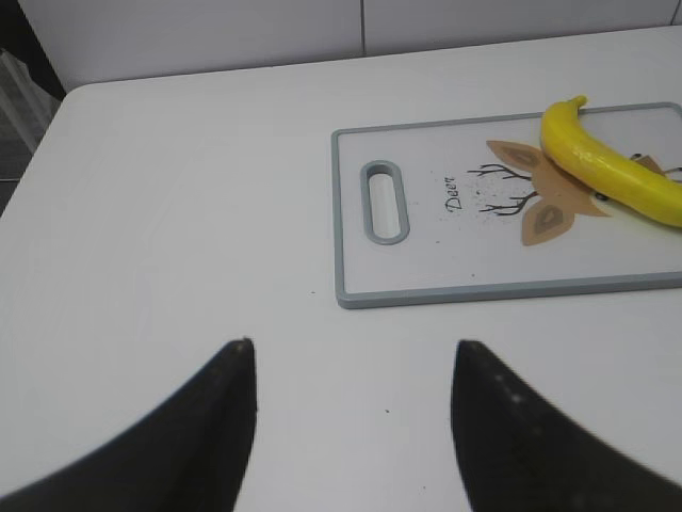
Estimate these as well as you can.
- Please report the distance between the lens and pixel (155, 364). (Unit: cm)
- 40.3 centimeters
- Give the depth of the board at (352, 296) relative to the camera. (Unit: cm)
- 42.6 centimeters
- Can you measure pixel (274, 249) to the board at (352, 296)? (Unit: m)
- 0.091 meters
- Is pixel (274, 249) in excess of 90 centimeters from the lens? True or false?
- False
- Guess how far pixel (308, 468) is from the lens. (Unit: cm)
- 34.3 centimeters
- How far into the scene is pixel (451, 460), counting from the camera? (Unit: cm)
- 33.9 centimeters
